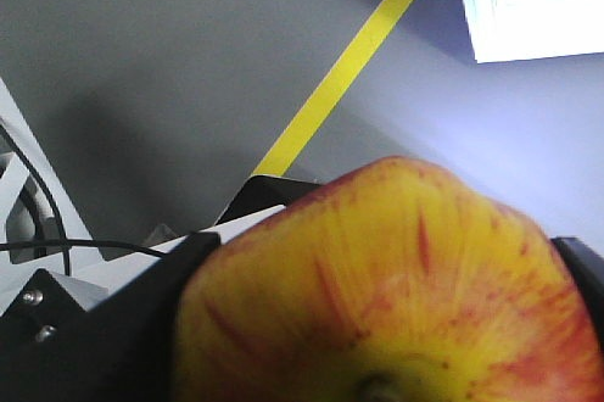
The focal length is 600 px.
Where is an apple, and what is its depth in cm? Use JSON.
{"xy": [398, 306], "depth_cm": 8.6}
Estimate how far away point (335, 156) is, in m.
1.12
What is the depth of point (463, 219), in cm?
9.4
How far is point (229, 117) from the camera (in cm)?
119.2
